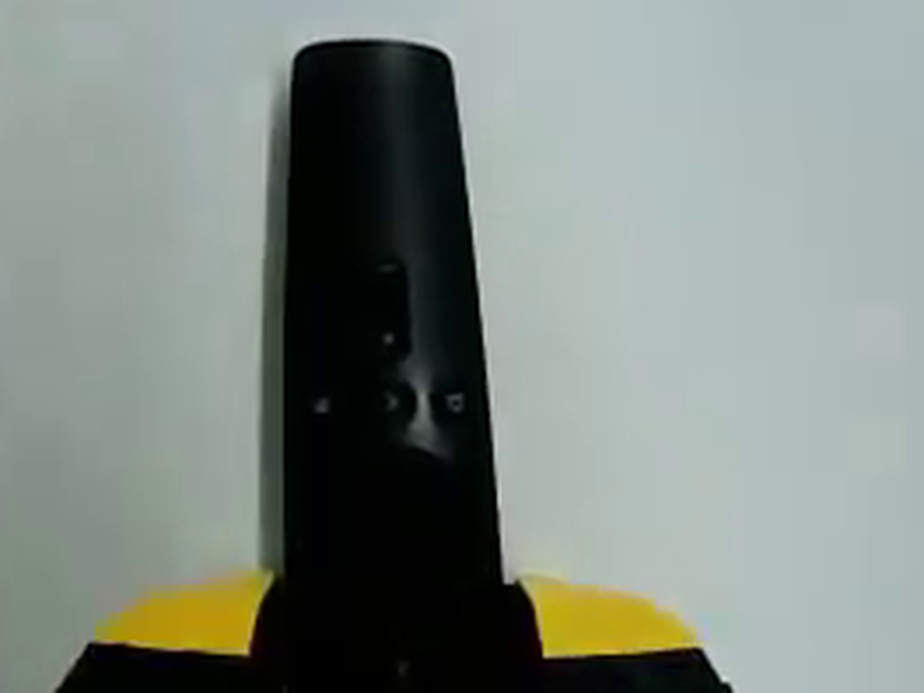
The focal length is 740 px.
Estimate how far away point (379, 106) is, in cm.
14.5
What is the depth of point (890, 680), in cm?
10.8
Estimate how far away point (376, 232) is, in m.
0.134
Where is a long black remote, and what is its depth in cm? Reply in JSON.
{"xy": [397, 614], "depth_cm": 10.5}
